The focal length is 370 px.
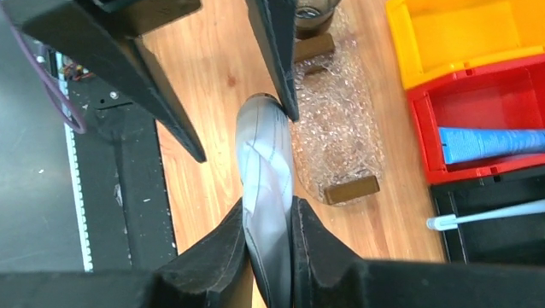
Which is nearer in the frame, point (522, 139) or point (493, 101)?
point (522, 139)

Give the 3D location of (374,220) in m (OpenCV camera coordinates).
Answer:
(0.133, 0.087, 0.475)

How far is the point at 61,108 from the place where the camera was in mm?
516

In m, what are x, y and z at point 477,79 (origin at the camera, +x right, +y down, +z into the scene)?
(0.239, -0.086, 0.427)

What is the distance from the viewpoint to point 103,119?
0.51 metres

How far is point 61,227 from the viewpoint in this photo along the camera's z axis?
0.50m

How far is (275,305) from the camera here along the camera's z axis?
102mm

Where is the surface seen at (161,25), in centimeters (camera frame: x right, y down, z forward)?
(-5.9, -6.9, 19.7)

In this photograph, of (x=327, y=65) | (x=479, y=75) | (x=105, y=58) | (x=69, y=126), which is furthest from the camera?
(x=69, y=126)

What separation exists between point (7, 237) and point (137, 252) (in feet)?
0.63

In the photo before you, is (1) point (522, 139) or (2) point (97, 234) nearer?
(1) point (522, 139)

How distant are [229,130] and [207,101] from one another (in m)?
0.05

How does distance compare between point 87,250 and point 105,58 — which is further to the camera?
point 87,250

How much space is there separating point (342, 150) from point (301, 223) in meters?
0.39

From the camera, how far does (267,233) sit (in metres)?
0.11

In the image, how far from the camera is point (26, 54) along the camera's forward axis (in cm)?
53.4

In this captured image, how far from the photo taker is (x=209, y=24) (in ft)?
1.72

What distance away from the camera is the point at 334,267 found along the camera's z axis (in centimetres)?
7.7

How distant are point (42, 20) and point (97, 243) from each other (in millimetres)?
440

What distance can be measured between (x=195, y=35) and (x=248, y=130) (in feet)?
1.33

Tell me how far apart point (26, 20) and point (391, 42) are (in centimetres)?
46.7

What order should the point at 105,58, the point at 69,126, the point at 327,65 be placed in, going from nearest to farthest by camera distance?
the point at 105,58 → the point at 327,65 → the point at 69,126

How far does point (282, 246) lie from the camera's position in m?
0.11
